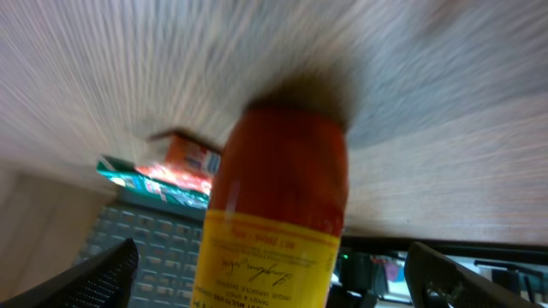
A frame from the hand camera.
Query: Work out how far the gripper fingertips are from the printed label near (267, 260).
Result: 0.4 centimetres
